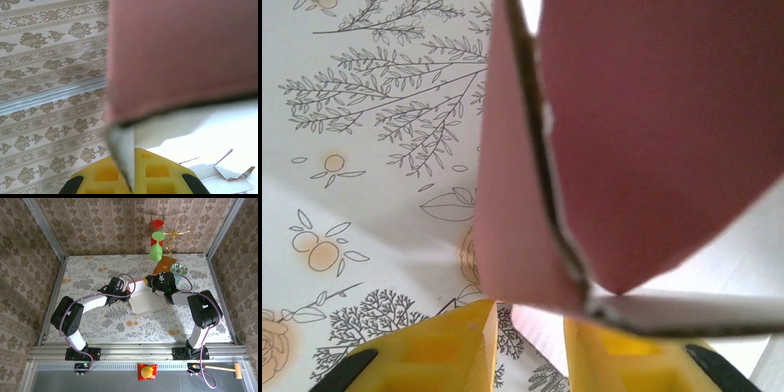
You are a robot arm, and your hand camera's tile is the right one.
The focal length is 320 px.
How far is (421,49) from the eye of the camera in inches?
6.67

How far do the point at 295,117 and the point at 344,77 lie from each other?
0.097 feet

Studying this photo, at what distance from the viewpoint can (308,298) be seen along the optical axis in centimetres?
13.2

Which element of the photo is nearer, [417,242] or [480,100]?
[417,242]

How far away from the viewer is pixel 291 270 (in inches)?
5.23

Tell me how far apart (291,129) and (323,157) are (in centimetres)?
2.0

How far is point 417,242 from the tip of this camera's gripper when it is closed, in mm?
75

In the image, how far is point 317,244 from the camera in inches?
5.41

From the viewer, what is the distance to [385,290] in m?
0.139

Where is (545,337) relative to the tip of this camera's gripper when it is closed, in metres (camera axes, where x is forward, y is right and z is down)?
(0.056, 0.007, 0.032)

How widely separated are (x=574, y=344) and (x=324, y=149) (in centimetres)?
13.9

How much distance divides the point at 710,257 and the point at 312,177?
21.0 cm

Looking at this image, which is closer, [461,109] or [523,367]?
[523,367]

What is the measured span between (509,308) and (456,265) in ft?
0.104

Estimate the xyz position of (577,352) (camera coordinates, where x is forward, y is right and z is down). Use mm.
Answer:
(74, 12, 36)

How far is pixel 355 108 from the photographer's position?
0.507 ft

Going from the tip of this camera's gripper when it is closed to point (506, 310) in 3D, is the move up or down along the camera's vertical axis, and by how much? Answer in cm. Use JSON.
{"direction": "down", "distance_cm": 1.9}

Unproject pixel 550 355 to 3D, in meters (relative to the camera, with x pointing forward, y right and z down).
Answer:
(0.148, 0.012, 0.075)

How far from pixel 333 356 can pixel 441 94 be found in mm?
130

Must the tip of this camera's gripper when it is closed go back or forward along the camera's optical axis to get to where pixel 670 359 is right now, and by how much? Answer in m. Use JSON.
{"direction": "back", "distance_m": 0.035}

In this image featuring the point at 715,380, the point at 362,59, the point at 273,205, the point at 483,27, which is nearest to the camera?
the point at 715,380

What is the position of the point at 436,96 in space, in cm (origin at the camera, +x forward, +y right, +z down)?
(16.5, -4.7, -5.2)

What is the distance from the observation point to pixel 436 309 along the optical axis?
142 millimetres

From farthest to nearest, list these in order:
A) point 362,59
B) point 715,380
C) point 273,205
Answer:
point 362,59
point 273,205
point 715,380

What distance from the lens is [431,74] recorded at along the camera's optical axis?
0.167 meters

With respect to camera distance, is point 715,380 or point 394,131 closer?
point 715,380

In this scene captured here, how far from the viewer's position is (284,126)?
0.476ft
